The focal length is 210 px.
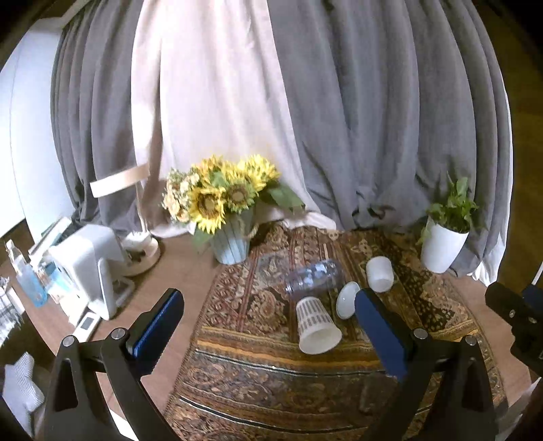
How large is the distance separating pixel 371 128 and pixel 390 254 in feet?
1.235

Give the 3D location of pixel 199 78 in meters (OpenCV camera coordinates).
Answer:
(-0.186, -0.405, 0.429)

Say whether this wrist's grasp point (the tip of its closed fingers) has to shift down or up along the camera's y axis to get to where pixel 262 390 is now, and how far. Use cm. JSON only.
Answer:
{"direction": "down", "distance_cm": 22.3}

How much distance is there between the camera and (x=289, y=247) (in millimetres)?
623

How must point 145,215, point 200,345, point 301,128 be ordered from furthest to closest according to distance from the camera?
1. point 145,215
2. point 301,128
3. point 200,345

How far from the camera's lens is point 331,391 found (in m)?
0.252

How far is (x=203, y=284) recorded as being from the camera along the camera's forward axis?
0.493 meters

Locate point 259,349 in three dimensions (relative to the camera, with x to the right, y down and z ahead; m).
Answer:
(-0.019, 0.217, 0.337)

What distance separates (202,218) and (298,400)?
38.2 cm

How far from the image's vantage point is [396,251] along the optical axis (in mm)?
574

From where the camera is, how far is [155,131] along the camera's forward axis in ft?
1.784

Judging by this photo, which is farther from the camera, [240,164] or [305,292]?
[240,164]

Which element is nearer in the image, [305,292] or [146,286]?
[305,292]

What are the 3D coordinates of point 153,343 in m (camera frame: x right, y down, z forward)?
(-0.051, 0.049, 0.071)

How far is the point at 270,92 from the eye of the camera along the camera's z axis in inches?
18.68

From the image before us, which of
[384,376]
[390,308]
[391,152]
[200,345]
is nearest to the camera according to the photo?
[384,376]

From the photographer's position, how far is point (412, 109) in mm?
353

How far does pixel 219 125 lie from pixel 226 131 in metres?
0.028

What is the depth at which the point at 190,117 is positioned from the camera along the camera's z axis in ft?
1.597

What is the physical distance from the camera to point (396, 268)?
0.511 metres

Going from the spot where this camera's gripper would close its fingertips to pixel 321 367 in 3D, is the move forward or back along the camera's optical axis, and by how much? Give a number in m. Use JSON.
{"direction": "forward", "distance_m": 0.166}

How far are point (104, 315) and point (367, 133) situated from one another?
31.16 inches

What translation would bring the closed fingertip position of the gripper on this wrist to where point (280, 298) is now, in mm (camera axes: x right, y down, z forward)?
(24, 117, 320)

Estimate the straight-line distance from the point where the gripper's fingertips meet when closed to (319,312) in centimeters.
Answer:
25.0

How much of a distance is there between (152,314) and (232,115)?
54.0 centimetres

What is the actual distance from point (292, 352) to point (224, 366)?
122 mm

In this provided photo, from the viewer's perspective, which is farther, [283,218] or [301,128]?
[283,218]
